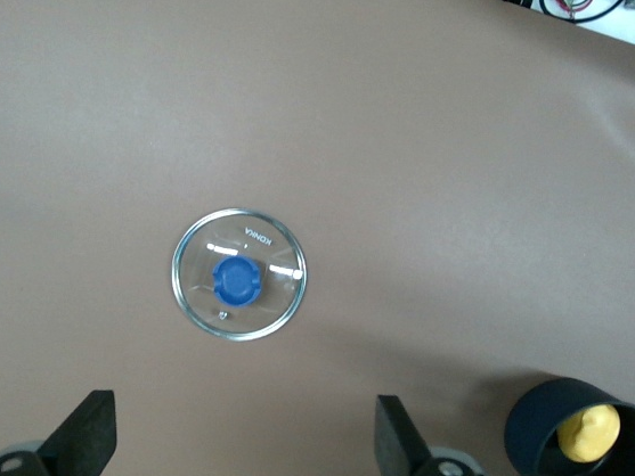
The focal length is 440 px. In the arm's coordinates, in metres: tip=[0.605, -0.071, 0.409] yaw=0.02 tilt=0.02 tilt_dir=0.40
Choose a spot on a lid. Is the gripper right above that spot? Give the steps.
Lid: pixel (241, 275)
Where the gripper would land: (259, 281)
Offset right in the image ≈ -0.022 m
Offset up in the image ≈ 0.009 m
Image right, in the arm's axes = (cos(yaw), sin(yaw)) = (cos(0.02), sin(0.02)) = (1.000, 0.020)
Image up, in the arm's axes = (-sin(yaw), cos(yaw)) = (-0.020, 1.000)
Move = offset right × image right + offset up × image up = -0.022 × (1.000, 0.020) + 0.009 × (-0.020, 1.000) = (-0.022, 0.009) m
Goal = tip + move = (0.605, -0.071) + (-0.022, 0.009) = (0.583, -0.062) m
Distance to move = √((-0.022)² + 0.009²) = 0.024 m
Lined up (within 0.02 m)? 0.024 ≥ 0.02, so no
